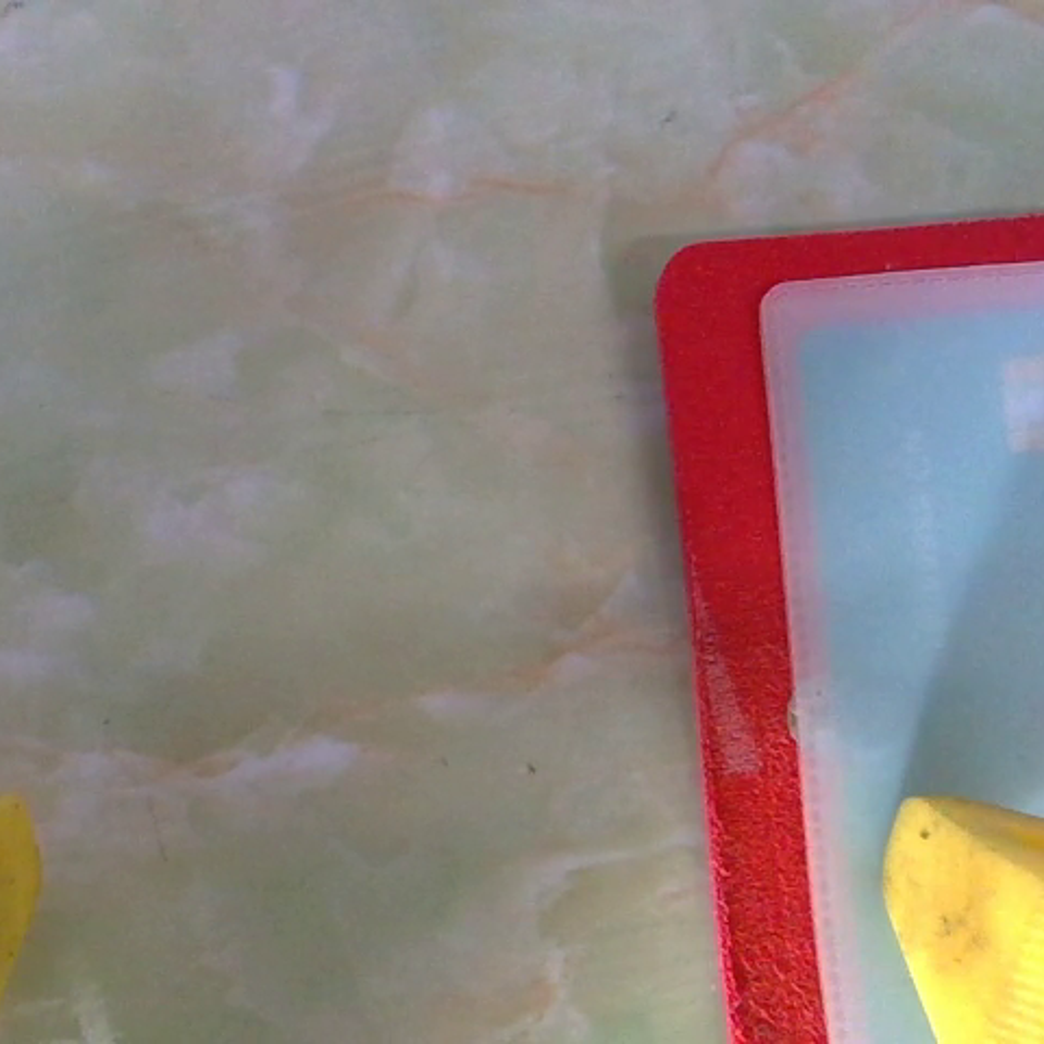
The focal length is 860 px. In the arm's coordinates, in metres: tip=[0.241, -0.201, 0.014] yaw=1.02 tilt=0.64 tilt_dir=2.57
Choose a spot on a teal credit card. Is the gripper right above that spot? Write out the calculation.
Teal credit card: pixel (958, 412)
Where the gripper would land: (457, 783)
Gap right in the picture ≈ 0.058 m
Gap up in the picture ≈ 0.044 m
Picture right, in the arm's axes = (cos(yaw), sin(yaw)) = (cos(1.02), sin(1.02)) = (0.523, 0.852)
Picture up, in the arm's axes = (-sin(yaw), cos(yaw)) = (-0.852, 0.523)
Move = gap right × picture right + gap up × picture up = 0.058 × (0.523, 0.852) + 0.044 × (-0.852, 0.523) = (-0.007, 0.072) m
Goal = tip + move = (0.241, -0.201) + (-0.007, 0.072) = (0.234, -0.129) m
Distance to move = √((-0.007)² + 0.072²) = 0.072 m
Lined up (within 0.02 m)? 0.072 ≥ 0.02, so no
